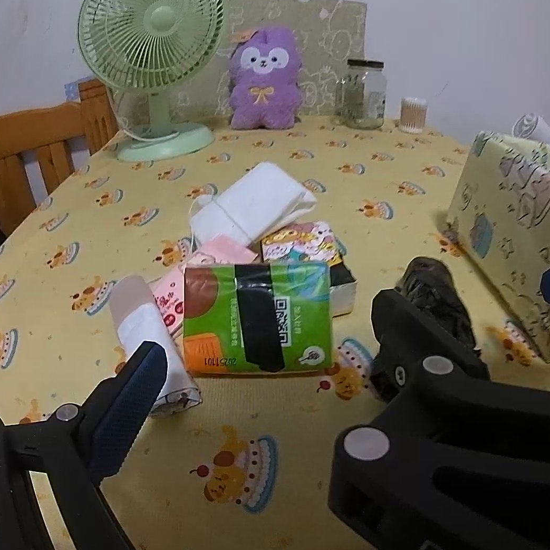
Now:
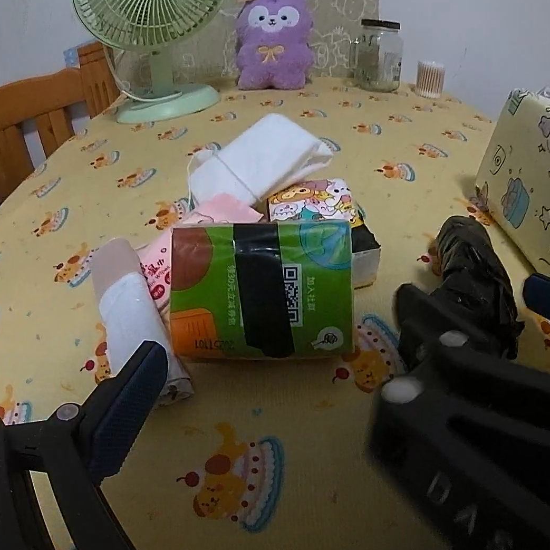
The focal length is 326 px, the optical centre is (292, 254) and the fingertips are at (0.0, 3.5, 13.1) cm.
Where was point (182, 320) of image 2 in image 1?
[193, 343]
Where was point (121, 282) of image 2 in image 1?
[138, 311]
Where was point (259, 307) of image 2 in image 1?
[256, 331]
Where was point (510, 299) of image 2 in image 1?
[469, 330]
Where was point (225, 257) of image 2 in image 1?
[228, 292]
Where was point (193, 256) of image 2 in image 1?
[202, 291]
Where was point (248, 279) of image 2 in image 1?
[247, 309]
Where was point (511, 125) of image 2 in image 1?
[476, 166]
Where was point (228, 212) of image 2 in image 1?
[227, 252]
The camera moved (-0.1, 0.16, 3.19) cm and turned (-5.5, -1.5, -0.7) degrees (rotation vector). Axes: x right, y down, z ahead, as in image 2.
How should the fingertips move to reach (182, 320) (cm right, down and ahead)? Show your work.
In image 1: (193, 343)
Lens distortion: small
Without the rotation = (193, 343) rotated by (5.5, 1.5, 0.7) degrees = (203, 308)
Disparity in x = 203 − 182 = 21 px
Pixels from centre = 203 − 292 = -89 px
Depth = (focal length × move right − pixels from centre × move ahead) / disparity = (326 × (-0.1) − (-89) × 3.19) / 21 = (-32.6 − (-283.91)) / 21 = 251.31 / 21 = 12.0 cm
Right of the camera ≈ -4.3 cm
Down from the camera ≈ 2.6 cm
From the fingertips = (right, down, depth) − fingertips = (-4.3, 2.6, 12.0) − (0.0, 3.5, 13.1) = (-4.3, -0.9, -1.1) cm
Between the fingers? maybe
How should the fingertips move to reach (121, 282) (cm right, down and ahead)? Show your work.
In image 1: (138, 311)
Lens distortion: significant, but it mostly cancels in the depth
Without the rotation = (138, 311) rotated by (5.5, 1.5, 0.7) degrees = (150, 277)
Disparity in x = 150 − 121 = 29 px
Pixels from centre = 150 − 292 = -142 px
Depth = (focal length × move right − pixels from centre × move ahead) / disparity = (326 × (-0.1) − (-142) × 3.19) / 29 = (-32.6 − (-452.98)) / 29 = 420.38 / 29 = 14.5 cm
Right of the camera ≈ -8.5 cm
Down from the camera ≈ 1.4 cm
From the fingertips = (right, down, depth) − fingertips = (-8.5, 1.4, 14.5) − (0.0, 3.5, 13.1) = (-8.5, -2.1, 1.4) cm
Between the fingers? no
